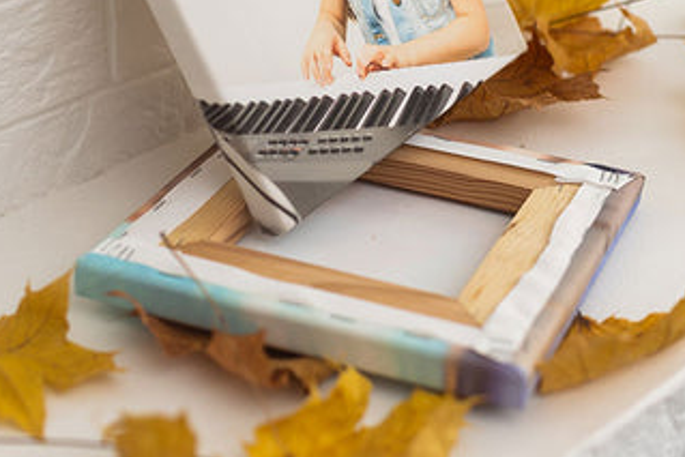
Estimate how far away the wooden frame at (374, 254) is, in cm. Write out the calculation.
Edges: (76, 293), (641, 180)
Physical span: about 31.2 cm
Span in pixels = sqrt((641 - 76)^2 + (293 - 180)^2) = 576 px
Focal length: about 1220 px
Distance from the camera = focal length * physical span / span in pixels = 1220 * 31.2 / 576 = 66.1 cm
